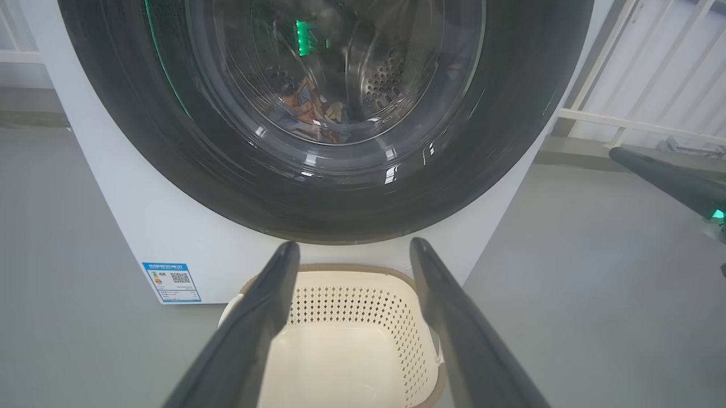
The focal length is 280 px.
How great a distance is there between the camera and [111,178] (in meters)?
0.326

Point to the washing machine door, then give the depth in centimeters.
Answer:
(142, 142), 27.6 centimeters

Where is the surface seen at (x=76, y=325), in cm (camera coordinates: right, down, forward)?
(-48.9, 21.6, 44.6)

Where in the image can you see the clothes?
(309, 107)

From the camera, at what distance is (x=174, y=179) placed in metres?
0.306

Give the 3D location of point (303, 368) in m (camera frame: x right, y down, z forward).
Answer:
(-0.098, 0.279, 0.451)

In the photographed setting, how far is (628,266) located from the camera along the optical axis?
77.5cm

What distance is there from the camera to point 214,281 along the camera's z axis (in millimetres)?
458

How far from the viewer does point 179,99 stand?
27.4cm

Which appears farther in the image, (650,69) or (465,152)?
(650,69)

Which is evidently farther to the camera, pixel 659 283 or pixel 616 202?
pixel 616 202

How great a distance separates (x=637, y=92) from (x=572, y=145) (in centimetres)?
34.8

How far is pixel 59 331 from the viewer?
0.432 meters

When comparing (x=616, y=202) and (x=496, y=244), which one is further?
(x=616, y=202)

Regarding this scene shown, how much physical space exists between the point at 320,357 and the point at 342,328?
6.2 centimetres

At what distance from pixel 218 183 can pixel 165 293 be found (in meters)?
0.287

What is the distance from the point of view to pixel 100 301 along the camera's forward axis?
0.486 metres

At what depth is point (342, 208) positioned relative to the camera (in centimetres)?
36.0

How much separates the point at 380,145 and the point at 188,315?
0.459 meters
